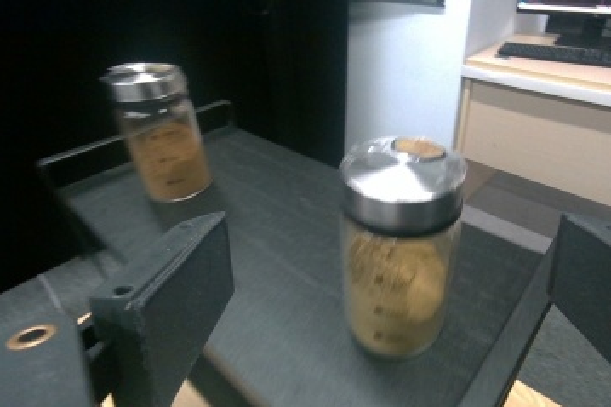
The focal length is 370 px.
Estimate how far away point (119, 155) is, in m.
0.404
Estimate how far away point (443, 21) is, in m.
1.484
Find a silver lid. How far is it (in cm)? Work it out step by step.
Position in the image: (404, 174)
Edges: (344, 185), (462, 185)
Apparent size = 462 − 344 = 118 px
Physical size ≈ 5.0 cm
Distance = focal length × physical size / apparent size = 370 × 5.0 / 118 = 15.7 cm
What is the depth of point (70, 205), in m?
0.346
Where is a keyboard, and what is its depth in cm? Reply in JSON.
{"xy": [560, 55], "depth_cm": 140.8}
